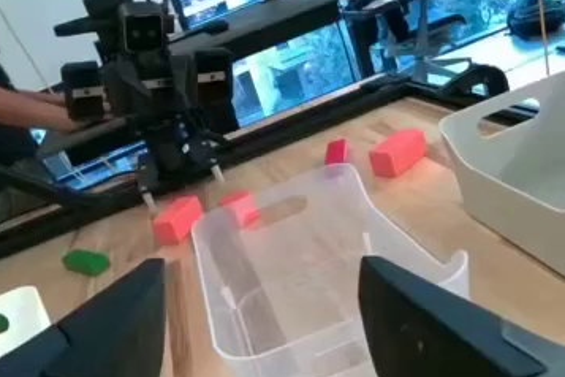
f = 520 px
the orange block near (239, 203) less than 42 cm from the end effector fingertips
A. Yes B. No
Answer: A
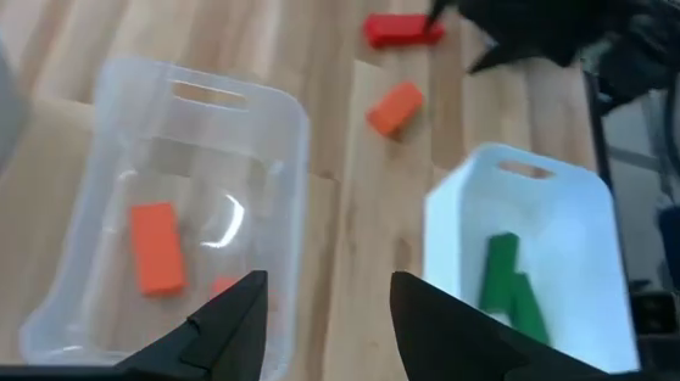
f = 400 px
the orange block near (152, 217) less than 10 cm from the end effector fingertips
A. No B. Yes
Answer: A
